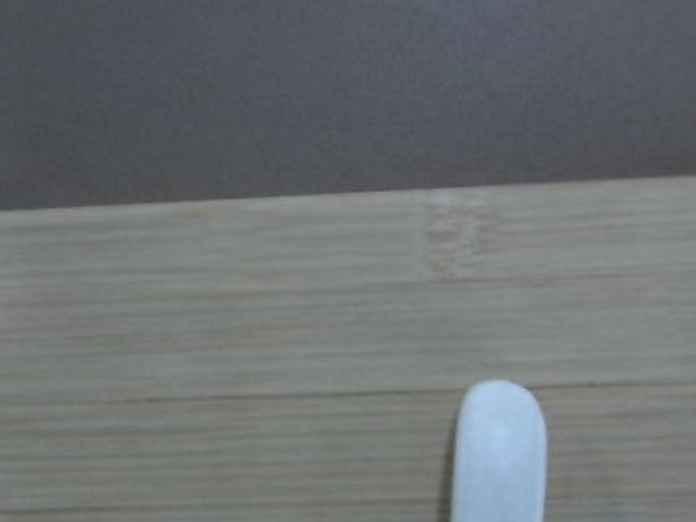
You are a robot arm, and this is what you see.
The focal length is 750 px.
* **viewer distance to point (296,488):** 6.0 inches
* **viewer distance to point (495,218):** 6.1 inches
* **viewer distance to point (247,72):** 6.8 inches
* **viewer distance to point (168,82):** 6.8 inches
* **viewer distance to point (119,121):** 6.8 inches
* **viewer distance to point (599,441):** 6.0 inches
